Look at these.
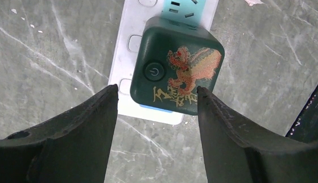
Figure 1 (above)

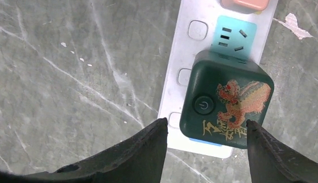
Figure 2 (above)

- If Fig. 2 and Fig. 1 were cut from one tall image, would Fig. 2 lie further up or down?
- Up.
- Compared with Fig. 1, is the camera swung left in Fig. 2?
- Yes.
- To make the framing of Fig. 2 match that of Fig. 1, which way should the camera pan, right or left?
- Right.
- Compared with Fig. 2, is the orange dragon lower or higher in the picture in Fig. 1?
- Higher.
